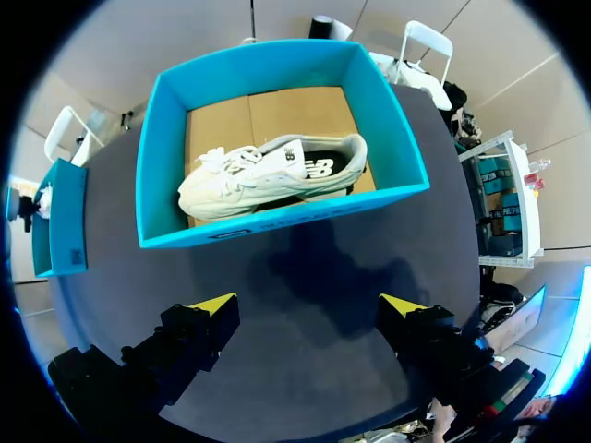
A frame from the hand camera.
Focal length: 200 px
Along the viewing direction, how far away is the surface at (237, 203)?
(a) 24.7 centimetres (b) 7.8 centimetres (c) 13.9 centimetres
(a)
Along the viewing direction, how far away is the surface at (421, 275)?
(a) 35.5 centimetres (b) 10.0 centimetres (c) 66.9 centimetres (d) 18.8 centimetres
(a)
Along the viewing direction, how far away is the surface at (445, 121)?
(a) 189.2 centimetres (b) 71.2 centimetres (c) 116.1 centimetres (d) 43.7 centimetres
(c)
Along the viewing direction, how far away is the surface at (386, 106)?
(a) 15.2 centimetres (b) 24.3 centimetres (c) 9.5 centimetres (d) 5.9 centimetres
(b)
